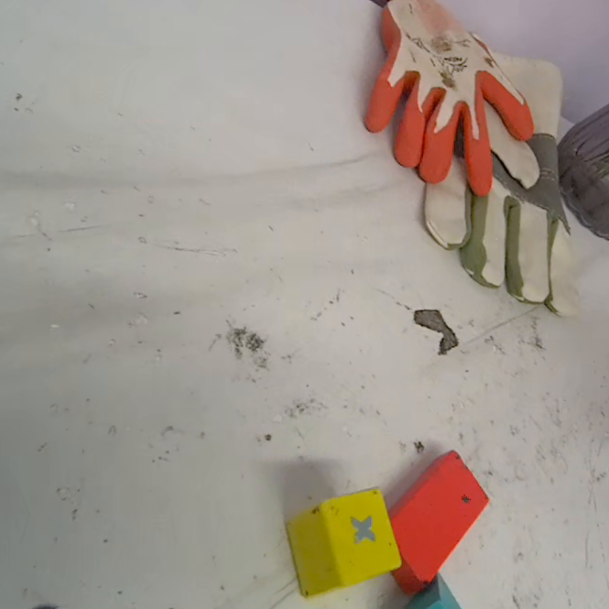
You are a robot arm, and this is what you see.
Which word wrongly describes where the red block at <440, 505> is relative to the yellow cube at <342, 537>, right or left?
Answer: Left
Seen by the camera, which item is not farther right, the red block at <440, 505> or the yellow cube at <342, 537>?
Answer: The yellow cube
